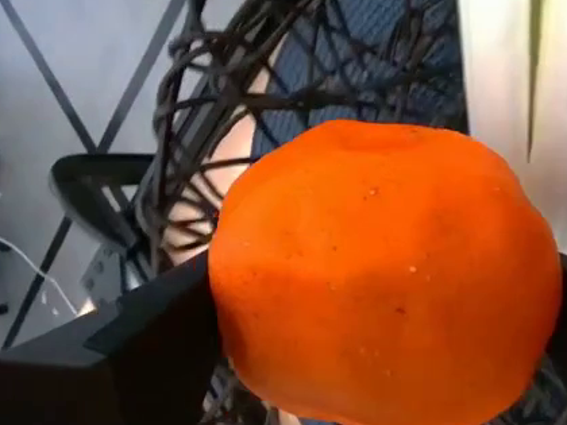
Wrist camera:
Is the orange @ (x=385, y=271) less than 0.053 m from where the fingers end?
yes
